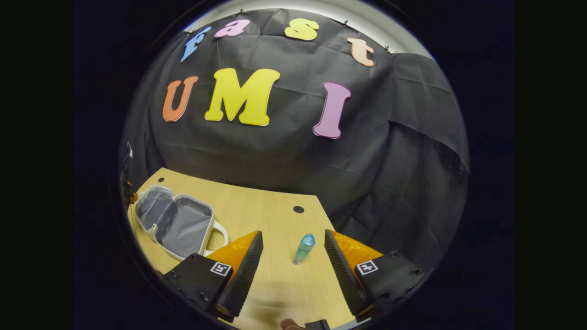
Prompt: What's the range from the camera to the small blue-green bottle located at (303, 249)? Tell me briefly.
Response: Approximately 0.322m.

Prompt: Could you estimate how far the surface at (335, 120) is from the camera? Tell me briefly.
Response: The surface at (335, 120) sits about 0.656m away.

Prompt: Ranking the surface at (187, 155) and the surface at (274, 231) by distance from the camera, which comes out farther? Tell me briefly.
Response: The farther one is the surface at (187, 155).

Prompt: what's the real distance the small blue-green bottle located at (303, 249) to the surface at (187, 155)
Tell me briefly.
Response: I get 0.768m.

Prompt: What is the depth value of the surface at (202, 206)? Tell me briefly.
Response: Its depth is about 0.441m.

Prompt: Quick one: depth of the surface at (230, 228)? Tell me briefly.
Response: About 0.452m.

Prompt: the camera and the surface at (314, 211) more than 0.4m apart? Yes or no?
Response: Yes

